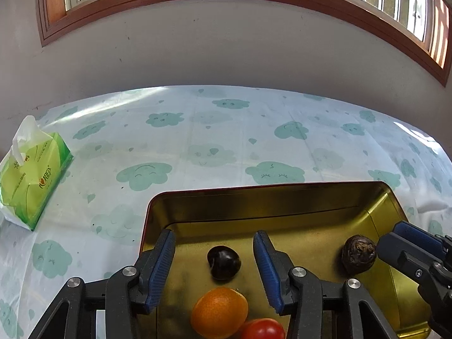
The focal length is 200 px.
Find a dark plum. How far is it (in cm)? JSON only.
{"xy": [223, 262], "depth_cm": 13.5}
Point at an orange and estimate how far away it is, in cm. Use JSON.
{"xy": [219, 313], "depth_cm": 10.1}
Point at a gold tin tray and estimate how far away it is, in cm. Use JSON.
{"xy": [276, 203], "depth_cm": 16.0}
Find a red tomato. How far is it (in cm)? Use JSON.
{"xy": [262, 338], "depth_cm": 9.3}
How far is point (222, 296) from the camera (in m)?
0.110
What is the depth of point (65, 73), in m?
0.446
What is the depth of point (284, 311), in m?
0.063
